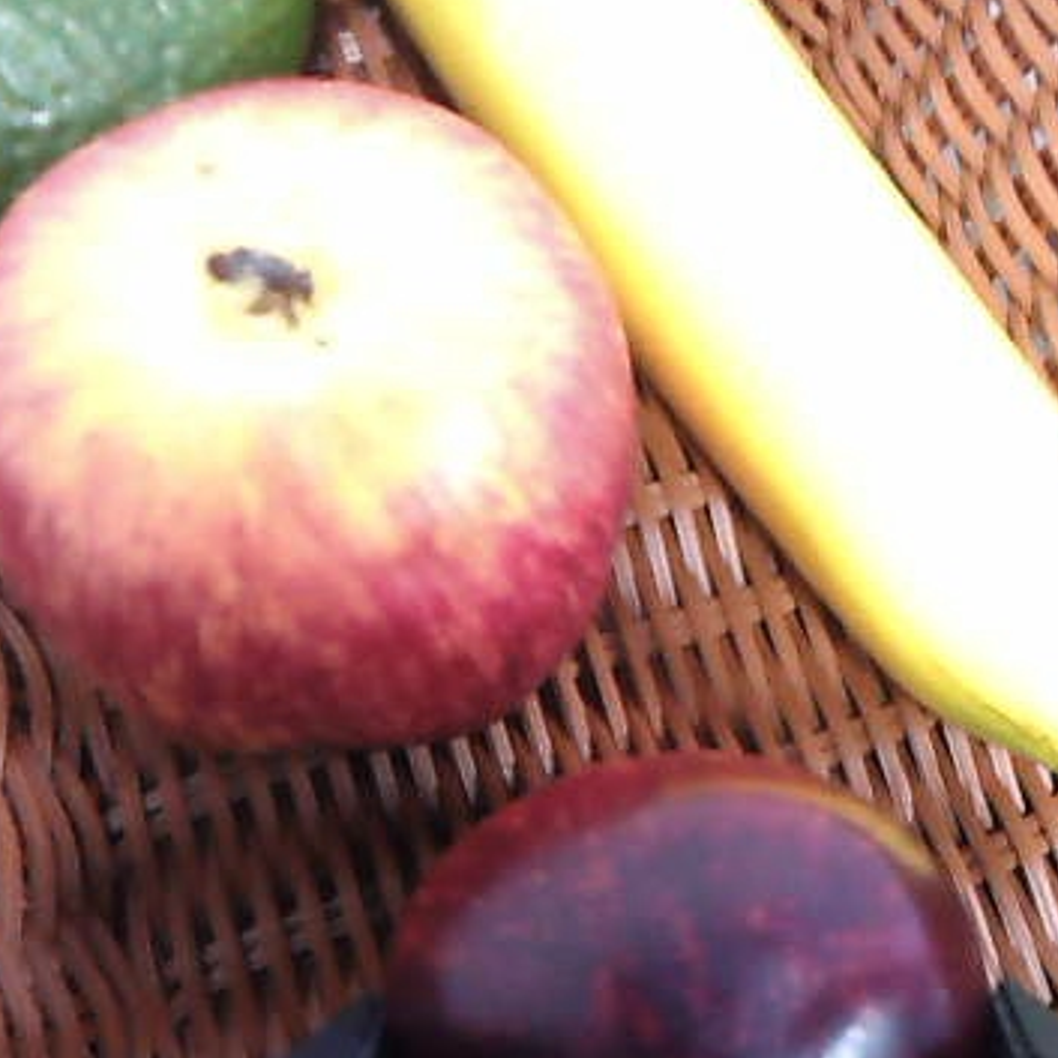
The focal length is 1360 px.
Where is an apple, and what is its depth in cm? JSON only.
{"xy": [292, 379], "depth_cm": 12.6}
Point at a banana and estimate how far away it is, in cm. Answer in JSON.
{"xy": [810, 334], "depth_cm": 16.3}
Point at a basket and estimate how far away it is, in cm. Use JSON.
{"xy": [25, 927], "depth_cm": 15.8}
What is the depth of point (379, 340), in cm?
12.9
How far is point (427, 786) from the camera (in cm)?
18.3
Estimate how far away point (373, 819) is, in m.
0.18
